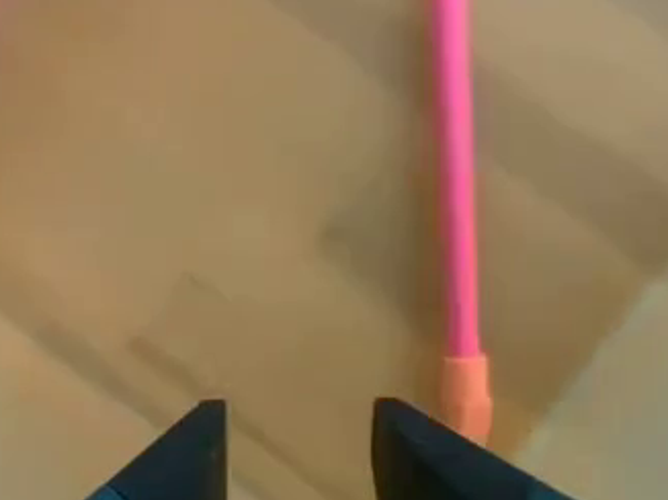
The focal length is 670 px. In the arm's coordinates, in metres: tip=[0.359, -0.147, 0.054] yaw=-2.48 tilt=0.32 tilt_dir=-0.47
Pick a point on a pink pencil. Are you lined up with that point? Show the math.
Pink pencil: pixel (455, 171)
Spot straight below the gripper: (318, 370)
Offset right in the image: about 0.032 m
Offset up in the image: about 0.047 m
Image right, in the arm's axes = (cos(yaw), sin(yaw)) = (cos(-2.48), sin(-2.48)) = (-0.789, -0.614)
Image up, in the arm's axes = (-sin(yaw), cos(yaw)) = (0.614, -0.789)
Move = offset right * image right + offset up * image up = 0.032 * (-0.789, -0.614) + 0.047 * (0.614, -0.789) = (0.004, -0.057) m
Goal = tip + move = (0.359, -0.147) + (0.004, -0.057) = (0.363, -0.204) m
Length of the move = sqrt(0.004^2 + (-0.057)^2) = 0.057 m
Lined up (within 0.02 m)? 0.057 >= 0.02, so no
